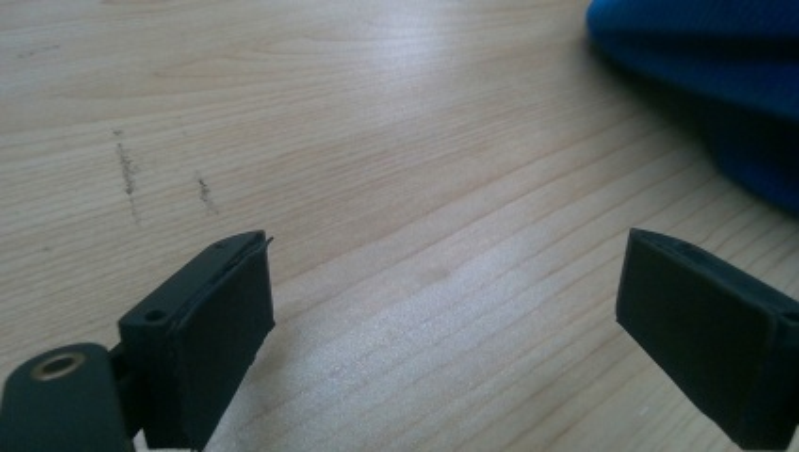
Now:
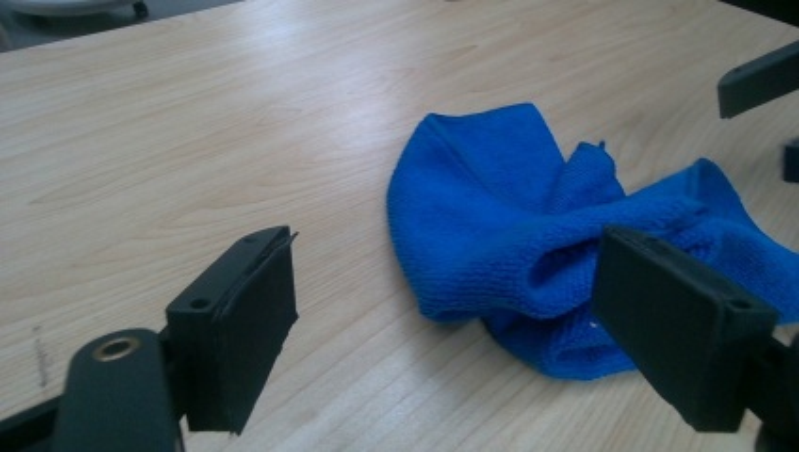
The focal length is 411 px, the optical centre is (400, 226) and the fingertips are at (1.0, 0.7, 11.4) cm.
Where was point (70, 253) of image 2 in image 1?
[152, 60]
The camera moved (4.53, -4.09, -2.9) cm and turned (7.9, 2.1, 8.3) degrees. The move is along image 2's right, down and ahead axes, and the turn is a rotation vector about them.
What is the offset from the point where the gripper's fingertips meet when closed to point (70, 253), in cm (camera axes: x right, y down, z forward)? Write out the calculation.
Same point in image 1: (152, 60)
Lens distortion: small
With the camera's turn undone = (152, 60) rotated by (-7.9, -2.1, -8.3) degrees = (124, 157)
Shift in y = 157 - 253 = -96 px
Pixels from centre = 157 - 226 = -69 px
Depth = (focal length * move down - pixels from centre * move ahead) / shift = (411 * (-4.09) - (-69) * (-2.9)) / (-96) = (-1680.99 - 200.1) / (-96) = -1881.09 / (-96) = 19.6 cm
Right of the camera ~ -15.9 cm
Down from the camera ~ 1.3 cm
Offset = (right, down, depth) - fingertips = (-15.9, 1.3, 19.6) - (1.0, 0.7, 11.4) = (-16.9, 0.6, 8.2) cm
Is that point where the fingertips would close? no
